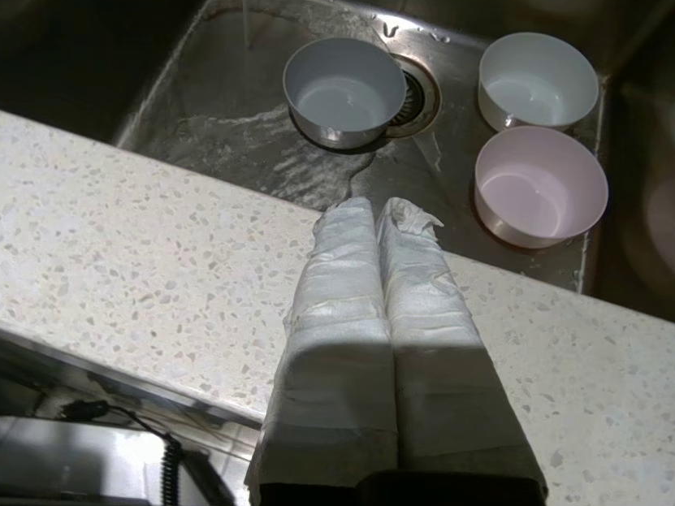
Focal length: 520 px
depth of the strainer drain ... 0.57 m
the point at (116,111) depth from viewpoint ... 0.49 m
